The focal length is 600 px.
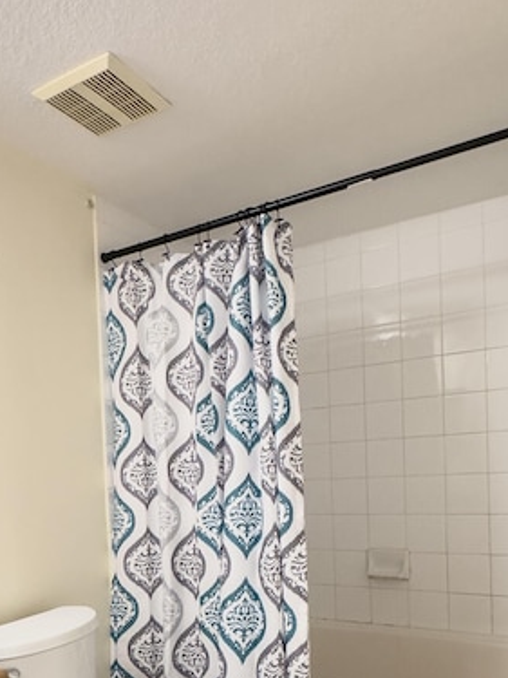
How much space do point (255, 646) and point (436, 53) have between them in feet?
5.05

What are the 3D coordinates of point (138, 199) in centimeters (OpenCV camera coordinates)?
(-42, -45, 230)

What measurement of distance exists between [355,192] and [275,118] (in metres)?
0.75

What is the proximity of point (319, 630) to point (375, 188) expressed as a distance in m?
1.74

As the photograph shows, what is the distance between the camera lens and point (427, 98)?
1896 mm

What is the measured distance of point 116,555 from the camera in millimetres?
1840

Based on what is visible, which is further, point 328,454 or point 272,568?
point 328,454

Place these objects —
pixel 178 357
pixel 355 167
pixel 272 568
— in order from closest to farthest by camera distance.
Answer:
1. pixel 272 568
2. pixel 178 357
3. pixel 355 167

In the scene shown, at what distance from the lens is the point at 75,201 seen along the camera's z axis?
2.10m

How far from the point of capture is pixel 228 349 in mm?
1776

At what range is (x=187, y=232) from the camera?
6.73 ft

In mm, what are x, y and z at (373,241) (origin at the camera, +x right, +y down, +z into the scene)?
(455, -335, 2661)

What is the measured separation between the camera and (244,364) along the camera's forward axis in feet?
5.68

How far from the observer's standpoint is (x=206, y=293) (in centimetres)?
184

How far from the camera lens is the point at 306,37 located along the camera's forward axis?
161cm

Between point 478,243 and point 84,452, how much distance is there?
5.31 ft

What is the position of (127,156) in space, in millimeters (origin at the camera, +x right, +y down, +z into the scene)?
(-397, -510, 2003)

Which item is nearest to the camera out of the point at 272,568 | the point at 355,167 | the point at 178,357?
the point at 272,568

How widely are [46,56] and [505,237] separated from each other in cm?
165

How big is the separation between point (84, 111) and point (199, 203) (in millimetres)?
695

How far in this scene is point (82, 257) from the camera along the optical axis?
2.09 meters

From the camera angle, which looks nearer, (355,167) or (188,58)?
(188,58)

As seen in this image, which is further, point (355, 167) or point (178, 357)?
point (355, 167)
